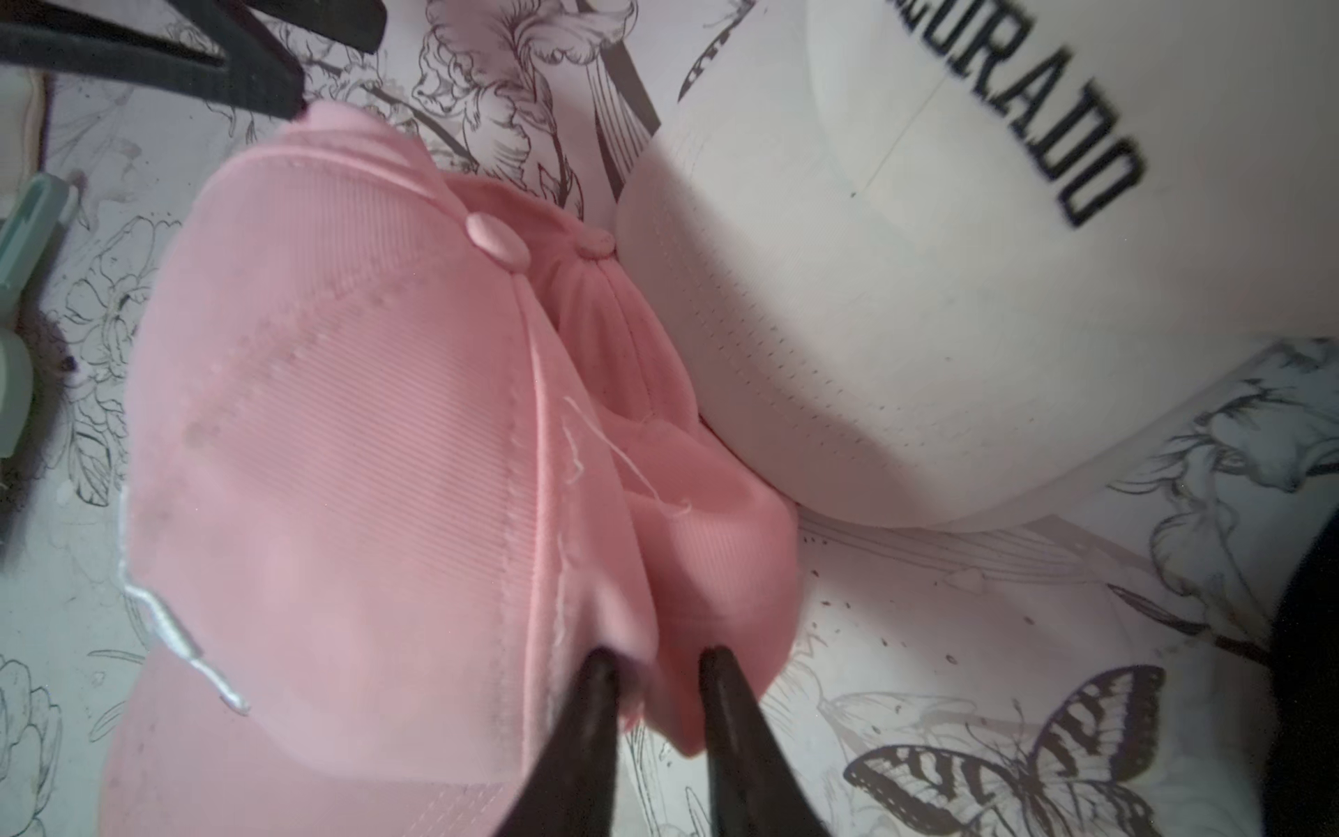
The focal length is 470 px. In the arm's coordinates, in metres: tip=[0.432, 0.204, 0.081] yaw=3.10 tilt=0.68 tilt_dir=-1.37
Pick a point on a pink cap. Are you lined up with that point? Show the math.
Pink cap: at (434, 495)
Where the gripper would land if lowered vertically: (660, 679)
Error right in the image ≈ -0.031 m
Error up in the image ≈ 0.033 m
Image right, in the arm's axes = (cos(yaw), sin(yaw)) = (cos(3.10), sin(3.10)) = (-0.999, 0.042)
Image up, in the arm's axes = (-sin(yaw), cos(yaw)) = (-0.042, -0.999)
Move = error right * image right + error up * image up = -0.031 * (-0.999, 0.042) + 0.033 * (-0.042, -0.999) = (0.030, -0.034) m
New position = tip + move = (0.432, 0.204) + (0.030, -0.034) = (0.462, 0.170) m
Distance to move = sqrt(0.030^2 + (-0.034)^2) = 0.045 m
Lined up (within 0.02 m)? 0.045 >= 0.02, so no
